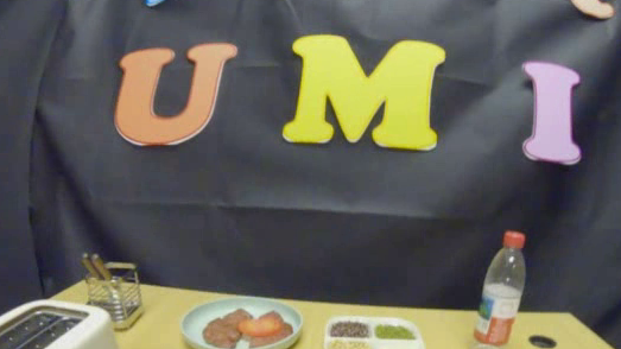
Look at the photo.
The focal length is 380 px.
> Does this frame include the light green plate?
yes
> Can the camera see the small white divided dish right now?
yes
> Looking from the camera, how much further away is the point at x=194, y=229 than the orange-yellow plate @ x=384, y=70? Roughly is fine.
no orange-yellow plate in view
